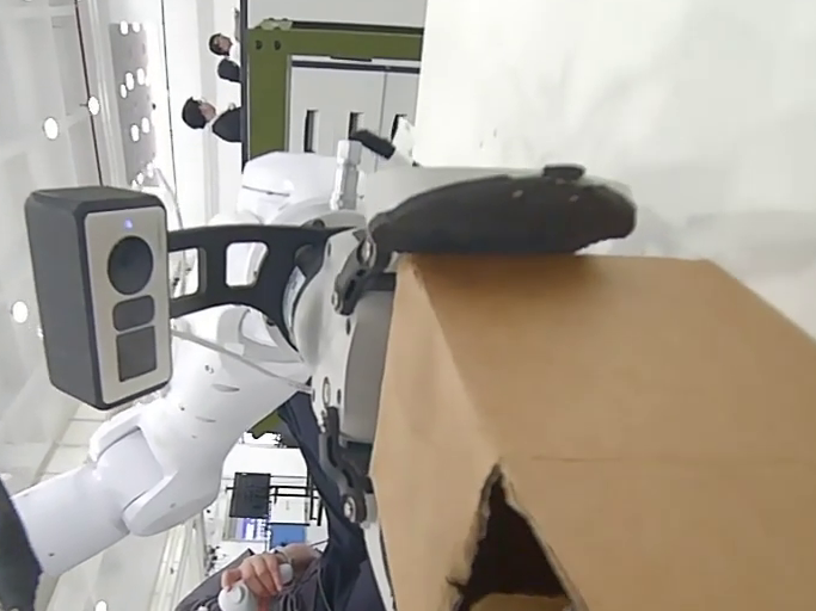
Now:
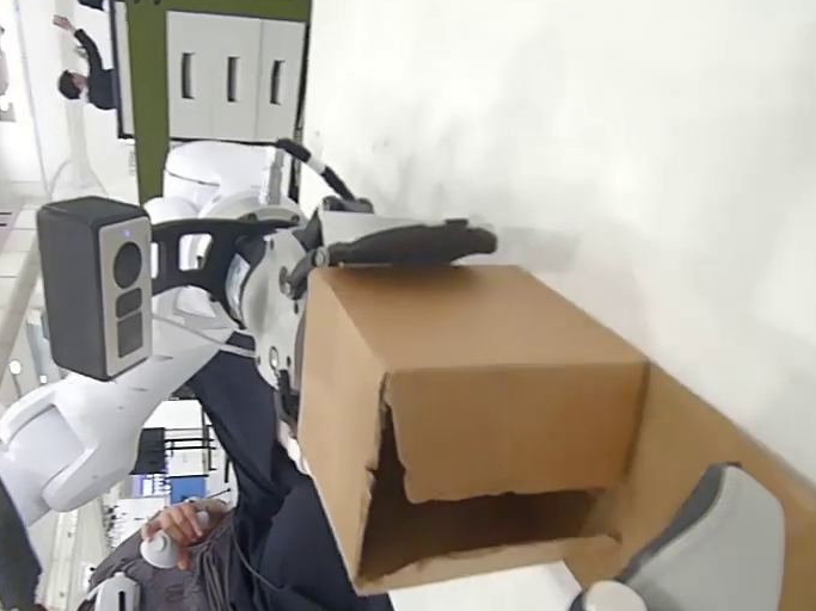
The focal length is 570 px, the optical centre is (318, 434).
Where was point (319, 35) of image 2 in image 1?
[430, 44]
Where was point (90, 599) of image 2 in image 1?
out of view
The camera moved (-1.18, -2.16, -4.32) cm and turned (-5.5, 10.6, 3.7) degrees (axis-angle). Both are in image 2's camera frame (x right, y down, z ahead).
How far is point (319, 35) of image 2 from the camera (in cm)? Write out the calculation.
In image 1: (430, 44)
Lens distortion: too large to triangulate
Depth ≈ 44.4 cm
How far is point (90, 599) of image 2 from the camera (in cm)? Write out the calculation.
In image 1: out of view, so can't triangulate
Depth ≈ 106.7 cm
